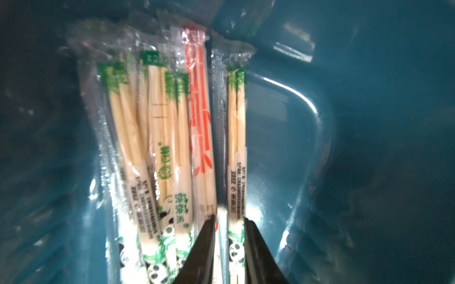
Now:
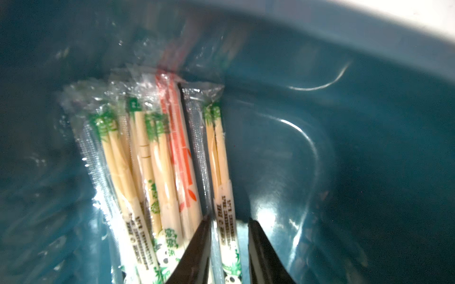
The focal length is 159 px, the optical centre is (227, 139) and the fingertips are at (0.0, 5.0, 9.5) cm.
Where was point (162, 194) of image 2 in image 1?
[175, 157]
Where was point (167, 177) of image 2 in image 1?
[183, 140]
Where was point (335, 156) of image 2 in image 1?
[336, 126]
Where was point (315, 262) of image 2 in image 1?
[303, 247]
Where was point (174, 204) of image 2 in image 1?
[188, 168]
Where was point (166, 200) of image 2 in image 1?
[179, 163]
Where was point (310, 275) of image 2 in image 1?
[299, 259]
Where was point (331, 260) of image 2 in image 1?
[319, 244]
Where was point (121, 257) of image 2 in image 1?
[120, 226]
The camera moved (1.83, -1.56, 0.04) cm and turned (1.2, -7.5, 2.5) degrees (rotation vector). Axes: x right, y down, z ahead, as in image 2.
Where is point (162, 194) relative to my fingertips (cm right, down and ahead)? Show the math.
In image 1: (175, 157)
Lens distortion: small
With the camera's turn undone = (175, 157) rotated by (-1.2, 7.5, -2.5) degrees = (198, 161)
Parallax in x = 198 - 162 = 36 px
Pixels from centre = 198 - 227 = -29 px
Depth = (focal length * move right - pixels from centre * move ahead) / parallax = (159 * 1.83 - (-29) * 0.04) / 36 = (290.97 - (-1.16)) / 36 = 292.13 / 36 = 8.1 cm
Right of the camera: about -3.3 cm
Down from the camera: about 2.6 cm
Offset = (right, down, depth) - fingertips = (-3.3, 2.6, 8.1) - (0.0, 5.0, 9.5) = (-3.3, -2.4, -1.4) cm
If I closed now, would that point be between the fingertips? no
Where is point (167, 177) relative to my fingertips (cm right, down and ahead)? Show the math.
In image 1: (183, 140)
Lens distortion: small
With the camera's turn undone = (183, 140) rotated by (-1.2, 7.5, -2.5) degrees = (205, 145)
Parallax in x = 205 - 167 = 38 px
Pixels from centre = 205 - 227 = -22 px
Depth = (focal length * move right - pixels from centre * move ahead) / parallax = (159 * 1.83 - (-22) * 0.04) / 38 = (290.97 - (-0.88)) / 38 = 291.85 / 38 = 7.7 cm
Right of the camera = (x - centre x) * depth / focal length = (167 - 227) * 7.7 / 159 = -2.9 cm
Down from the camera = (y - centre y) * depth / focal length = (177 - 139) * 7.7 / 159 = 1.8 cm
Offset = (right, down, depth) - fingertips = (-2.9, 1.8, 7.7) - (0.0, 5.0, 9.5) = (-2.9, -3.2, -1.8) cm
If I closed now, would that point be between the fingertips? no
